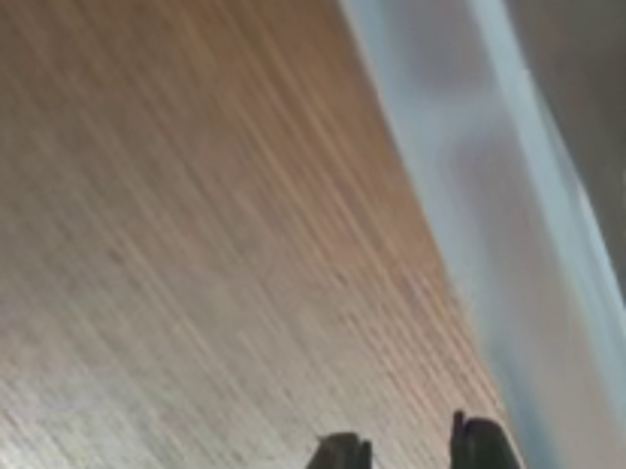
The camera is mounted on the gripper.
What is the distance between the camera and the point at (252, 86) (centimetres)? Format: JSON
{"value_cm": 20.0}

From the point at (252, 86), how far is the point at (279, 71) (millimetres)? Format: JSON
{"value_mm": 6}

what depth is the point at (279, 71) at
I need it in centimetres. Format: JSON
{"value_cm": 19.8}

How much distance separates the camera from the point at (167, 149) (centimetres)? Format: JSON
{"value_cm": 20.5}

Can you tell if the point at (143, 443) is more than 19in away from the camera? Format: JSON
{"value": false}

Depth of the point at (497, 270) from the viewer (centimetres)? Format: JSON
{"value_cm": 21.6}

